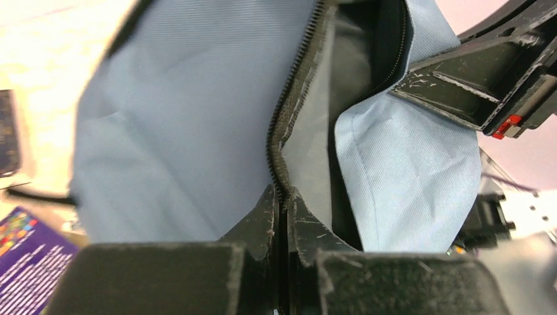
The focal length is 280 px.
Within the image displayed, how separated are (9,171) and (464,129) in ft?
1.693

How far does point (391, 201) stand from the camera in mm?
200

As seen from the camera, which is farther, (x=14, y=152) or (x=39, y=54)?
(x=39, y=54)

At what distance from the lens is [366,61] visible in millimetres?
203

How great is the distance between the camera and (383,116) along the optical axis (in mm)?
212

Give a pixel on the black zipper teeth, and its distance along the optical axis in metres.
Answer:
(271, 142), 0.131 metres

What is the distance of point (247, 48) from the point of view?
179 mm

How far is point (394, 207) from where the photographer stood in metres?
0.200

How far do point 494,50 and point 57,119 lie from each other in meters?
0.548

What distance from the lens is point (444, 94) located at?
0.209 m

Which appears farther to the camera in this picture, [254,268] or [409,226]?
[409,226]

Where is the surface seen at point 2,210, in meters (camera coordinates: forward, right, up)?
(0.366, -0.365, -0.069)

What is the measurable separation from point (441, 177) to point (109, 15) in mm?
628

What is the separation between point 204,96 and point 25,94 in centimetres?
42.2

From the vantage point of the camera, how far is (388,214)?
197 mm

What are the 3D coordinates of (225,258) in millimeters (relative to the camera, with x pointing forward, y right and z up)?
(33, -7, -12)

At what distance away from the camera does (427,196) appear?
0.208 metres

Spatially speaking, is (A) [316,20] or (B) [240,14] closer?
(A) [316,20]
